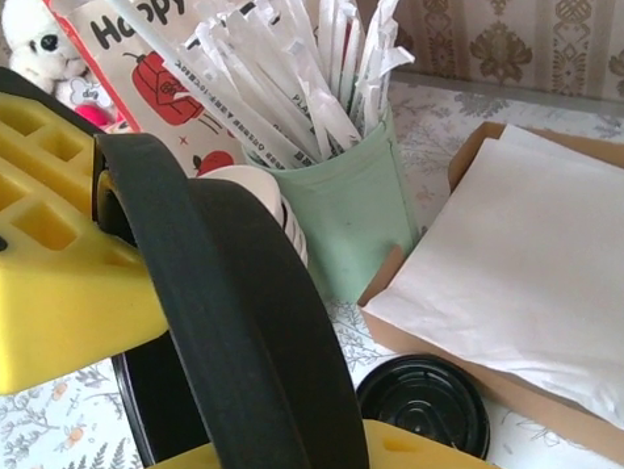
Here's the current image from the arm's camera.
Operator: depth of the point at (347, 145)
Answer in m. A rough figure will do.
Robot: 0.32
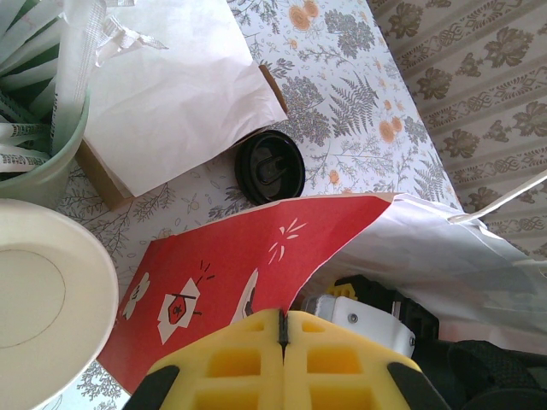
Operator: depth of the point at (67, 72)
Answer in m. A rough figure will do.
Robot: 0.13
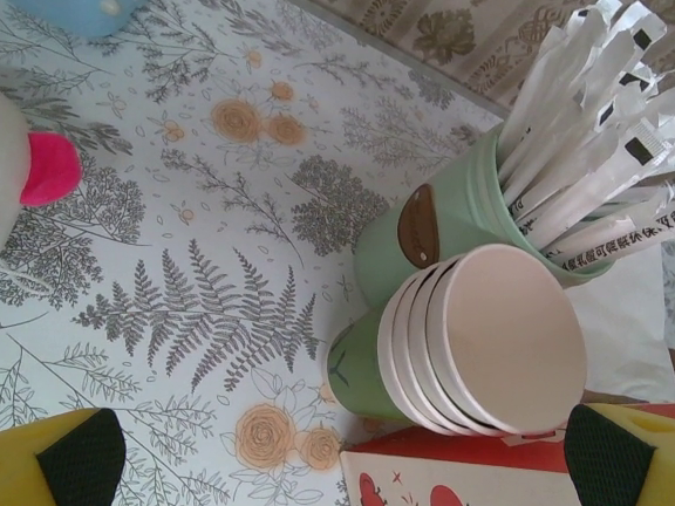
Operator: depth of the point at (628, 370)
Answer in m. A rough figure will do.
Robot: 0.39
